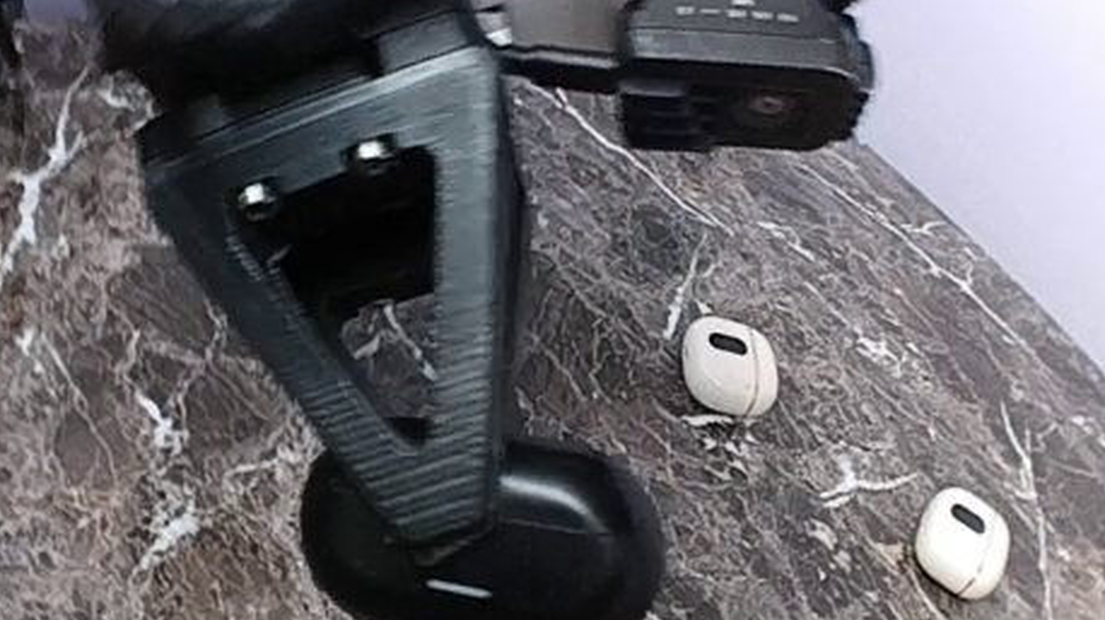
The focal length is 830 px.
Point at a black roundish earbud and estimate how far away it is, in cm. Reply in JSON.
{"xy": [558, 580], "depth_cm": 12.8}
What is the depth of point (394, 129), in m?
0.134
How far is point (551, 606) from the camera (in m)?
0.128
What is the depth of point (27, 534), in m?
0.236
